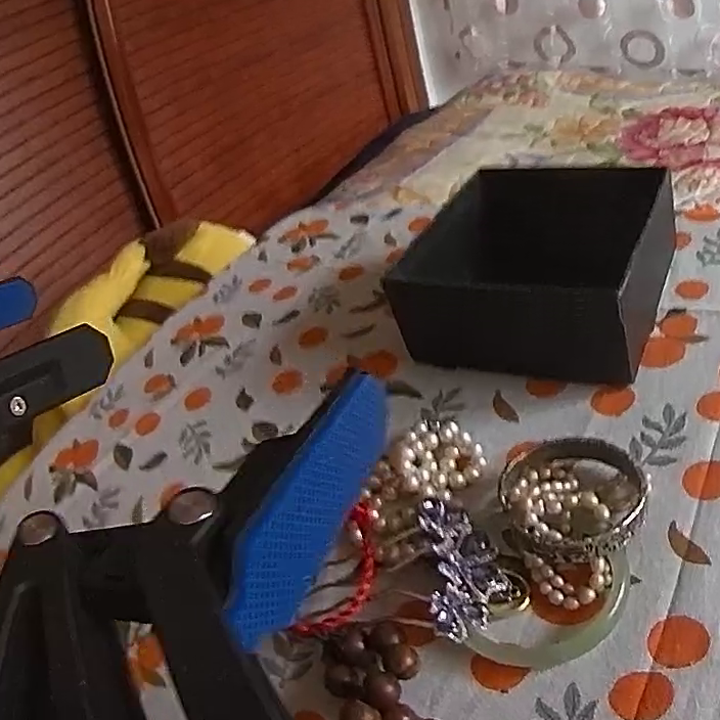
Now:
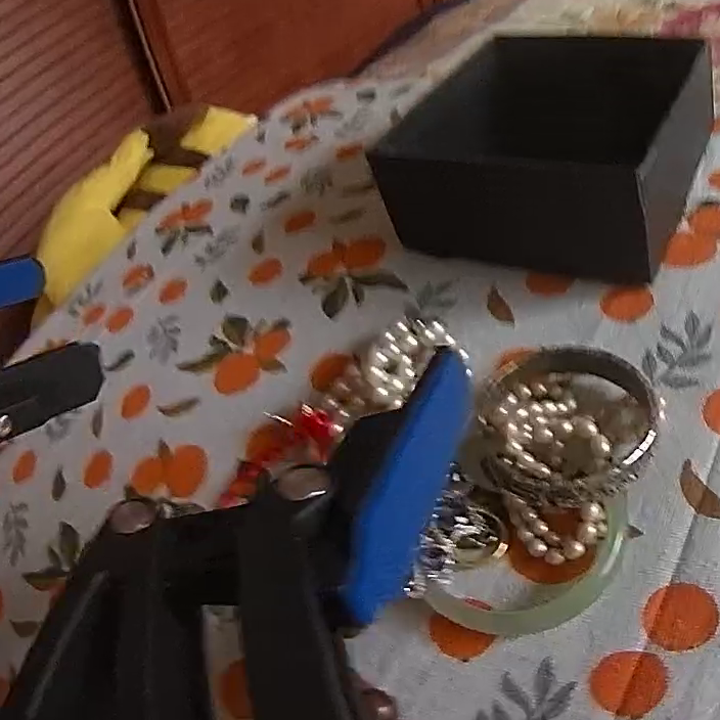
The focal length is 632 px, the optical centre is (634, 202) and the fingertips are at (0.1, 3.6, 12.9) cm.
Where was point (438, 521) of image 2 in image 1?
[473, 581]
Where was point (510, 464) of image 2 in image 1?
[529, 533]
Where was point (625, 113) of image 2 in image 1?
[600, 239]
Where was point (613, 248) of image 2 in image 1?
[598, 355]
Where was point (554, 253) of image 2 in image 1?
[548, 361]
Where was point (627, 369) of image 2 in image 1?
[618, 453]
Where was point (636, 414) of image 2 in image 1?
[628, 488]
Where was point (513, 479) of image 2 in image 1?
[533, 543]
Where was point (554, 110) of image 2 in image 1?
[536, 236]
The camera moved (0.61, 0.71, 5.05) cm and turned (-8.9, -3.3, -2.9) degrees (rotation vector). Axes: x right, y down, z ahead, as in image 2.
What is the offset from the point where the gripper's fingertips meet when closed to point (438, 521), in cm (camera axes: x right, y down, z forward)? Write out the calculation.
In image 1: (473, 581)
Lens distortion: too large to triangulate
Estimated depth ~ 16.3 cm
Right of the camera ~ -5.8 cm
Down from the camera ~ 9.4 cm
Offset = (right, down, depth) - fingertips = (-5.8, 9.4, 16.3) - (0.1, 3.6, 12.9) = (-5.9, 5.8, 3.4) cm
Is that point where the fingertips would close? no
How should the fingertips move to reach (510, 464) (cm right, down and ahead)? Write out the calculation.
In image 1: (529, 533)
Lens distortion: too large to triangulate
Estimated depth ~ 18.0 cm
Right of the camera ~ -3.8 cm
Down from the camera ~ 8.1 cm
Offset = (right, down, depth) - fingertips = (-3.8, 8.1, 18.0) - (0.1, 3.6, 12.9) = (-3.9, 4.5, 5.1) cm
Is that point where the fingertips would close? no
